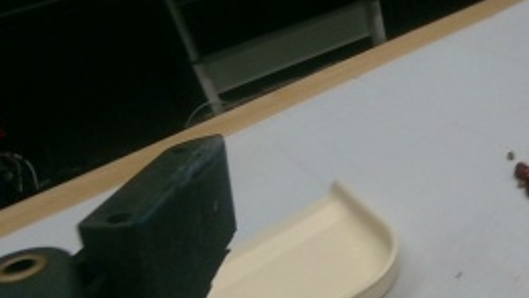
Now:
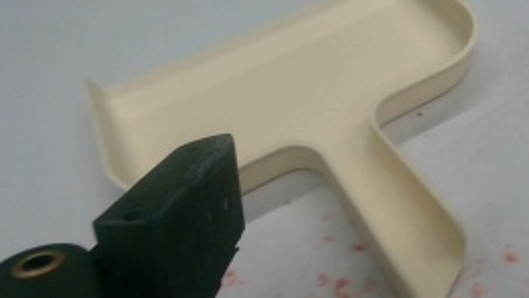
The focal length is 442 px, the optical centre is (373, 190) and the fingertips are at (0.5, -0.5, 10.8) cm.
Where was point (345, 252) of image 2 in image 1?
out of view
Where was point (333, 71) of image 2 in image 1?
[282, 291]
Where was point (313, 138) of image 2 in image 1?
out of view
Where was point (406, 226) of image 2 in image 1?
out of view
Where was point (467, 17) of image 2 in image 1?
[387, 230]
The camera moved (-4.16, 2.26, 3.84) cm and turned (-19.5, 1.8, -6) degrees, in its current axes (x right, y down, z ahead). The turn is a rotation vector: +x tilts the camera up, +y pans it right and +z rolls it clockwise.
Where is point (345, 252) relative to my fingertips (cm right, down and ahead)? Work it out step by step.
Match in image 1: out of view, so can't triangulate
Depth by eye ~ 16.6 cm
Right of the camera = (x - centre x) * depth / focal length = (345 - 373) * 16.6 / 442 = -1.1 cm
Down from the camera = (y - centre y) * depth / focal length = (252 - 190) * 16.6 / 442 = 2.3 cm
Offset = (right, down, depth) - fingertips = (-1.1, 2.3, 16.6) - (0.5, -0.5, 10.8) = (-1.6, 2.8, 5.8) cm
Would closing now pinch that exact spot? no
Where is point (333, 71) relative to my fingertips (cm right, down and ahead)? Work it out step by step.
Match in image 1: (282, 291)
Lens distortion: small
With the camera's turn undone = (282, 291) rotated by (19.5, -1.8, 6) degrees = (267, 128)
Disparity in x = 267 - 333 = -66 px
Pixels from centre = 267 - 373 = -106 px
Depth = (focal length * move right - pixels from centre * move ahead) / disparity = (442 * (-4.16) - (-106) * 3.84) / (-66) = (-1838.72 - (-407.04)) / (-66) = -1431.68 / (-66) = 21.7 cm
Right of the camera = (x - centre x) * depth / focal length = (333 - 373) * 21.7 / 442 = -2.0 cm
Down from the camera = (y - centre y) * depth / focal length = (71 - 190) * 21.7 / 442 = -5.8 cm
Offset = (right, down, depth) - fingertips = (-2.0, -5.8, 21.7) - (0.5, -0.5, 10.8) = (-2.5, -5.3, 10.9) cm
Would closing now pinch that exact spot? no
